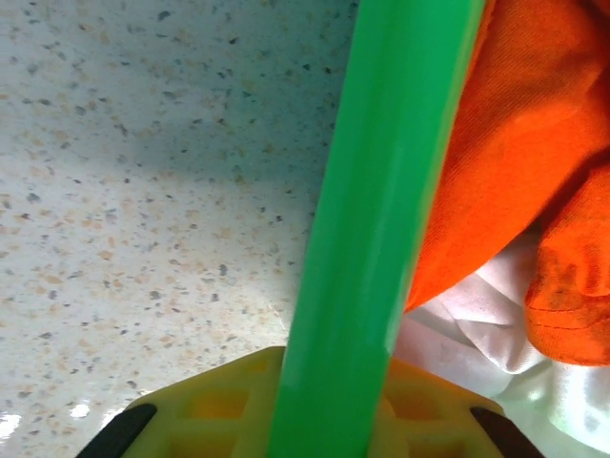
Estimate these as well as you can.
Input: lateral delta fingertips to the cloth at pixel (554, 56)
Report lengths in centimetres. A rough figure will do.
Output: right: 7 cm
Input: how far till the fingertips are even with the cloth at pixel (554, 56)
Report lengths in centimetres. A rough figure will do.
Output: 5 cm
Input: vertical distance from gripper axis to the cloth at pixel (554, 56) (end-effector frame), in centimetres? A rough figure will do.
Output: up: 7 cm
